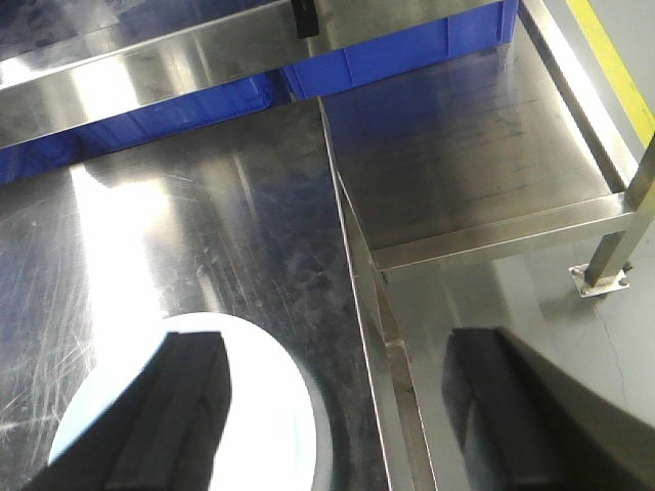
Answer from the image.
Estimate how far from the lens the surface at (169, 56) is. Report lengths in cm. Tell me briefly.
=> Maybe 40.9 cm.
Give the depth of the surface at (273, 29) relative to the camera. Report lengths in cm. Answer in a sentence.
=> I'd estimate 40.2 cm.
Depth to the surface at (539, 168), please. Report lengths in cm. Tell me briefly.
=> Around 85.1 cm.
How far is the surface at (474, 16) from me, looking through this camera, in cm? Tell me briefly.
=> Close to 93.4 cm.
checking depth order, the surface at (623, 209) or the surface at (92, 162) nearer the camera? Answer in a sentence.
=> The surface at (92, 162) is closest.
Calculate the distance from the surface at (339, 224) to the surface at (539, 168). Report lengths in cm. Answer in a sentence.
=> I get 57.6 cm.
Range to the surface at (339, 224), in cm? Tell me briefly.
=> Somewhere near 39.7 cm.
